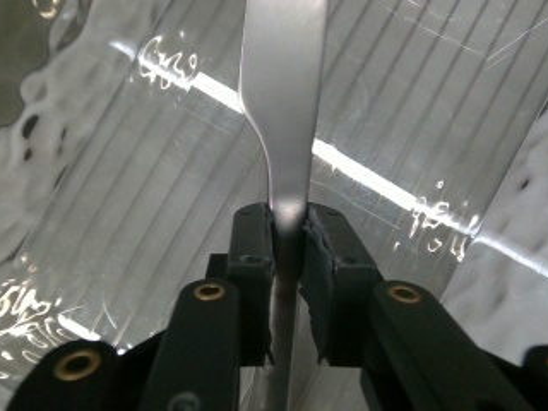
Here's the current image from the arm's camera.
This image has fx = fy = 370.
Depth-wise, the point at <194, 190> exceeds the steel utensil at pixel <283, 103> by 5.9 centimeters.
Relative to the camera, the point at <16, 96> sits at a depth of 13.8 centimeters.
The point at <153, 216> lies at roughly 14.0 centimeters from the camera.
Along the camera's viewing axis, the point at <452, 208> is 15.0 centimeters out.
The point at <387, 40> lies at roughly 15.1 centimeters from the camera.
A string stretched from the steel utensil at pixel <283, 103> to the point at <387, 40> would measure 9.2 centimeters.
